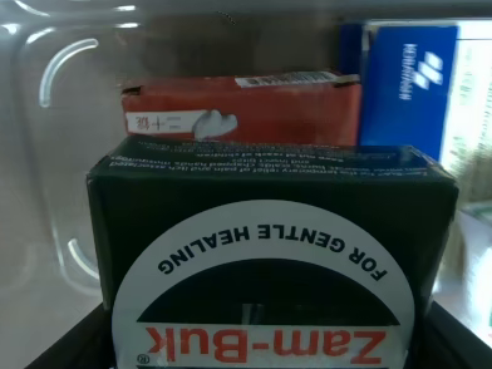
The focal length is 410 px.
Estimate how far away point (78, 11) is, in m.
0.140
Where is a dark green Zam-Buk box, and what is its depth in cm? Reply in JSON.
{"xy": [269, 244], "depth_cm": 6.8}
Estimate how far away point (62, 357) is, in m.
0.065
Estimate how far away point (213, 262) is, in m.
0.069
